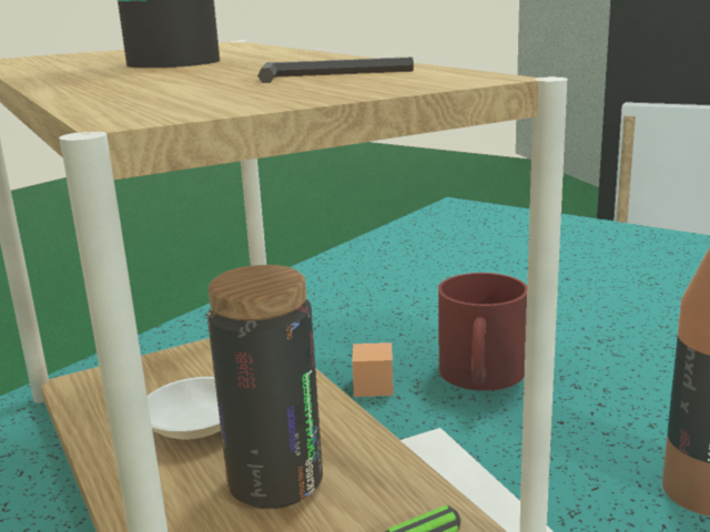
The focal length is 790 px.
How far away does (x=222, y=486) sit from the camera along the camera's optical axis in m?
0.539

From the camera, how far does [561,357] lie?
731 mm

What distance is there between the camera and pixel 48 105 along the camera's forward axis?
348 millimetres

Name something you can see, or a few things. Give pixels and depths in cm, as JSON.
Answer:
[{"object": "hex key", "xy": [335, 68], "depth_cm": 41.5}, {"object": "bowl", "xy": [185, 409], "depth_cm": 63.2}, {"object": "cube", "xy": [372, 369], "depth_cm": 67.2}]

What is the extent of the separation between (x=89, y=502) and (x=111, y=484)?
0.021 m

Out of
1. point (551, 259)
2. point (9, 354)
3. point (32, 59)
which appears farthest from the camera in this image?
point (9, 354)

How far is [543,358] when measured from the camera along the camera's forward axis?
0.409m

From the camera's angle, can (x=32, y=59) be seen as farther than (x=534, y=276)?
Yes

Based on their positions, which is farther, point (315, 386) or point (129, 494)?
point (315, 386)

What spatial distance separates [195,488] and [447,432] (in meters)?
0.200

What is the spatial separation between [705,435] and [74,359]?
97.11 inches

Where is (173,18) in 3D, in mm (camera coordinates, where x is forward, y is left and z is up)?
(482, 110, 151)

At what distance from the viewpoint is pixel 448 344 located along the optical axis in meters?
0.683

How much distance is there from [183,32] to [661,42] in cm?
177.4

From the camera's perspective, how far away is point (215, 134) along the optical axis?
29.5cm

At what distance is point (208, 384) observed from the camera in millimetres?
646

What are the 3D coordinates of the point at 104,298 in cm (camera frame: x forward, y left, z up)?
(28.5, 9.0, -1.2)

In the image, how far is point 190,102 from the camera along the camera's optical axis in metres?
0.340
